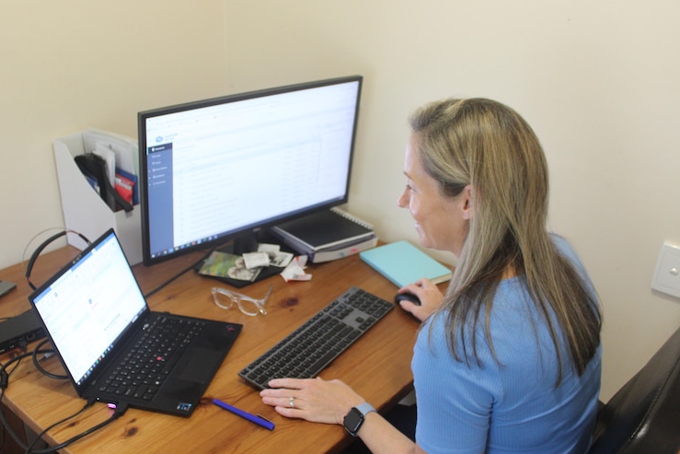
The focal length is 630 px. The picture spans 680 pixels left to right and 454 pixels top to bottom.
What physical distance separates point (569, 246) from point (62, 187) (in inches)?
47.1

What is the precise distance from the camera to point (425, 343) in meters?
0.99

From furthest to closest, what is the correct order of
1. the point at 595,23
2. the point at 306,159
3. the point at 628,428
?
the point at 306,159, the point at 595,23, the point at 628,428

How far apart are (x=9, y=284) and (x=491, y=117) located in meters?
1.13

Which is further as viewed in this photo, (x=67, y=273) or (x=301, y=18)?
(x=301, y=18)

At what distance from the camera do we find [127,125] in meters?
1.73

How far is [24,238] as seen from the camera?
61.3 inches

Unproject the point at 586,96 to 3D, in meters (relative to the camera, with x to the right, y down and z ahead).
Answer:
(0.55, -0.29, 1.42)

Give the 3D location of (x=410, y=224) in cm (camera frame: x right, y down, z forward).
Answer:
(20, -1, 181)

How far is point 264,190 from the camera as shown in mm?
1583

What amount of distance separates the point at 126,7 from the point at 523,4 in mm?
986

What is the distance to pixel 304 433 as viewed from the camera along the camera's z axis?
111cm

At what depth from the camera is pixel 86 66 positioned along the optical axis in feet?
5.14

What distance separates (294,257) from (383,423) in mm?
627

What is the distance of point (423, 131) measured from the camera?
109cm

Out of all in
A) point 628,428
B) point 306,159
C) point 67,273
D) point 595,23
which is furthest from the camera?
point 306,159

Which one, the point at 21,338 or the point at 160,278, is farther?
the point at 160,278

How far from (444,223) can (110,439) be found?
682 millimetres

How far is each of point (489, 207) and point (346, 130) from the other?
2.47 ft

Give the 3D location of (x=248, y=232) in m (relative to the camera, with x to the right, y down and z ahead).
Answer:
(-0.23, 0.01, 1.60)

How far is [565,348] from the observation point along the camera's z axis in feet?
3.24

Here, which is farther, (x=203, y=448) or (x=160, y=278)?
(x=160, y=278)

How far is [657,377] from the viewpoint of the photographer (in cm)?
96
